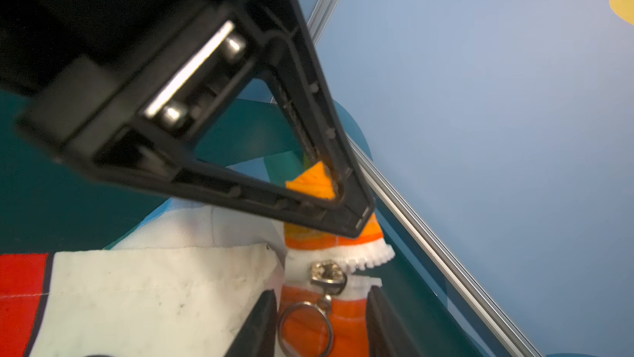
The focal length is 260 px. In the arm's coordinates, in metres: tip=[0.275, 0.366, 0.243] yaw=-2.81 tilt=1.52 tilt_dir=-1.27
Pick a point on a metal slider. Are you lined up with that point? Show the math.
Metal slider: at (329, 273)
Where the gripper would land if lowered vertically: (313, 300)
Error right in the image ≈ 0.000 m
Error up in the image ≈ 0.002 m
Image right, in the arm's axes = (cos(yaw), sin(yaw)) = (cos(-2.81), sin(-2.81)) = (-0.946, -0.326)
Image up, in the arm's axes = (-sin(yaw), cos(yaw)) = (0.326, -0.946)
Move = error right × image right + error up × image up = 0.000 × (-0.946, -0.326) + 0.002 × (0.326, -0.946) = (0.001, -0.002) m
Goal = tip + move = (0.275, 0.366) + (0.001, -0.002) = (0.276, 0.364) m
Distance to move = √(0.001² + (-0.002)²) = 0.002 m
Lined up (within 0.02 m)? 0.002 < 0.02, so yes
